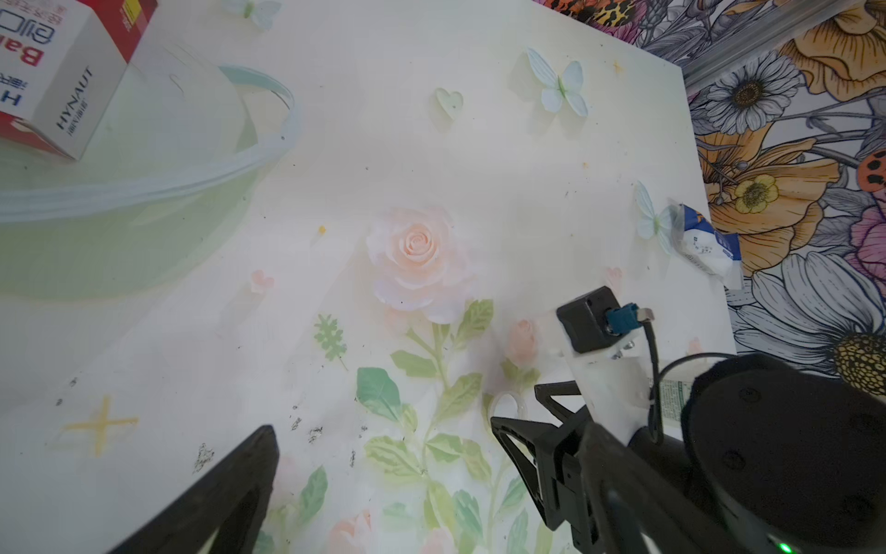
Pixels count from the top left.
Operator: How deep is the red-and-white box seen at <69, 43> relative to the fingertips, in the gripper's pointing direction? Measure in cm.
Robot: 15.0cm
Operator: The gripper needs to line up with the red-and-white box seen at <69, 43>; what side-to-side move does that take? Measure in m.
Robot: 0.208m left
